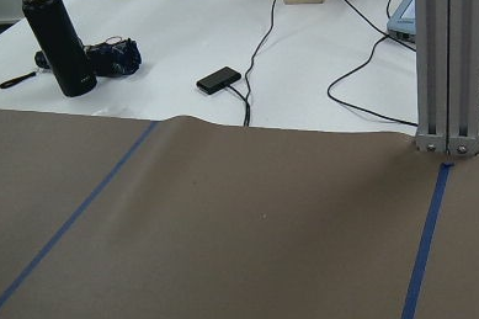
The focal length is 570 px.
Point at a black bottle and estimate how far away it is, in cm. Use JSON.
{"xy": [43, 5], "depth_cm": 100.9}
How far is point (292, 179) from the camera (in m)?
0.630
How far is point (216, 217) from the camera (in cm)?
60.7
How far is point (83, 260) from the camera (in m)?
0.599
